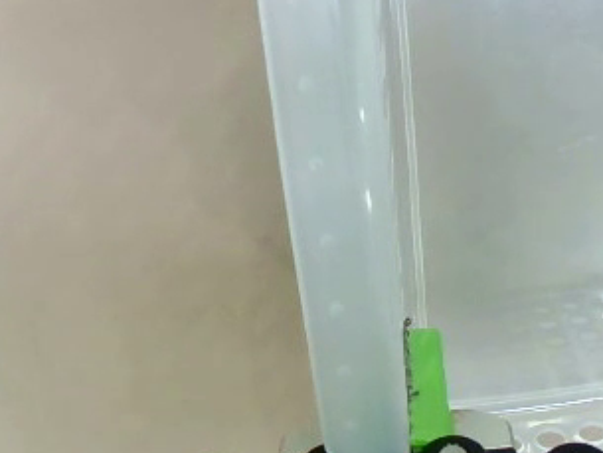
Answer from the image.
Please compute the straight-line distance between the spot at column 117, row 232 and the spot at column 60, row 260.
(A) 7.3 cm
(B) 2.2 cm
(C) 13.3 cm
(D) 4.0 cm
B

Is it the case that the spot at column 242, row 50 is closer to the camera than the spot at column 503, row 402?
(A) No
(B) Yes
B

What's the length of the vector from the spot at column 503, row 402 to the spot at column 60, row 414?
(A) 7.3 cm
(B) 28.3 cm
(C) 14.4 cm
C

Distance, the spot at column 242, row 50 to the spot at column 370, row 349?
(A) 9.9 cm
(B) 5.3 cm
A

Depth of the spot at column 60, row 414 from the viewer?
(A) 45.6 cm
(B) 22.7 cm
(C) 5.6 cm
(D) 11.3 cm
B

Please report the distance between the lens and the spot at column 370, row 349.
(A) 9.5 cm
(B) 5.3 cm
A

